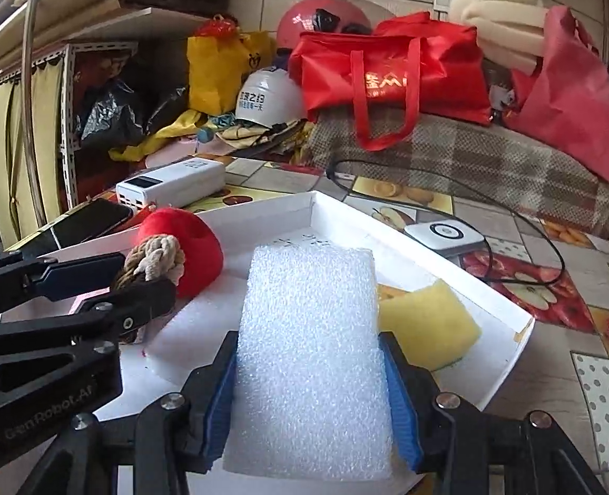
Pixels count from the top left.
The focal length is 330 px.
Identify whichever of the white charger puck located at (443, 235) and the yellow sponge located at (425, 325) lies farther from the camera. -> white charger puck
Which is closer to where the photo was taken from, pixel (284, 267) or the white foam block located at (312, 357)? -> white foam block located at (312, 357)
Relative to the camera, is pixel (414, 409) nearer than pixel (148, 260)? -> Yes
